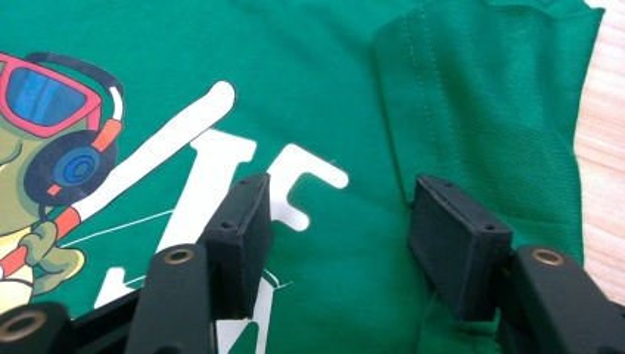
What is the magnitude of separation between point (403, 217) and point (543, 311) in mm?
50

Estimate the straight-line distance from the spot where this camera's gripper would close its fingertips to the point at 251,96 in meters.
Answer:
0.05

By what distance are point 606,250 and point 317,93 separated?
0.375ft

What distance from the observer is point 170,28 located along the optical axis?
0.13 meters

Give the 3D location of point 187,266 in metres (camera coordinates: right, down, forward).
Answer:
(-0.024, 0.017, 0.062)

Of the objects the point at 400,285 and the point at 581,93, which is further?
the point at 581,93

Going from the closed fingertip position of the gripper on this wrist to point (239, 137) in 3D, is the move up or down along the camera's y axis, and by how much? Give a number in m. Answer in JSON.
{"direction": "up", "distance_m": 0.020}

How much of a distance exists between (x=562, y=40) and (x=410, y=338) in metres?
0.14

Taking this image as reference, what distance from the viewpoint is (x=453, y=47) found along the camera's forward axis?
118 millimetres

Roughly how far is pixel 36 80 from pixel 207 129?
0.270 ft

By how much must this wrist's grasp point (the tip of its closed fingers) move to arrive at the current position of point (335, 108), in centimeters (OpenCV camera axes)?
(0.0, -3.1, 0.4)

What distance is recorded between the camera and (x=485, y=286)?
6.9 centimetres

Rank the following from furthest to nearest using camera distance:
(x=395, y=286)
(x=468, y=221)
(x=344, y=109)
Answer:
(x=344, y=109) → (x=395, y=286) → (x=468, y=221)

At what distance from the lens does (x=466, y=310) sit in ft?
0.23

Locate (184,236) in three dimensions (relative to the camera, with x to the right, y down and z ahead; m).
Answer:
(-0.037, 0.018, 0.094)

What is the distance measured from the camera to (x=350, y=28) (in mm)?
130

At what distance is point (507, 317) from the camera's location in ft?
0.21

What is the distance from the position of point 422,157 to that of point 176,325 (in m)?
0.09

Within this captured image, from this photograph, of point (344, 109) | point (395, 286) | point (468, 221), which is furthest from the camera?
point (344, 109)

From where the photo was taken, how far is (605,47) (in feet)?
0.45

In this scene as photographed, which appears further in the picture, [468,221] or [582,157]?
[582,157]

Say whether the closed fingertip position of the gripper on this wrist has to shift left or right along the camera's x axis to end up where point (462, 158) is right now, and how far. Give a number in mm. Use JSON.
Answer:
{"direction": "right", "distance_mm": 40}

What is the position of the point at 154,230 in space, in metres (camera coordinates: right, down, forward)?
(-0.047, 0.016, 0.095)

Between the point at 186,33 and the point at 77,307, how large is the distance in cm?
10.1

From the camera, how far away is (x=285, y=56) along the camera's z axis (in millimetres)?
124

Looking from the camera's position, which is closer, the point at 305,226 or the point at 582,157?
the point at 305,226

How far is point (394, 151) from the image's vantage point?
109mm
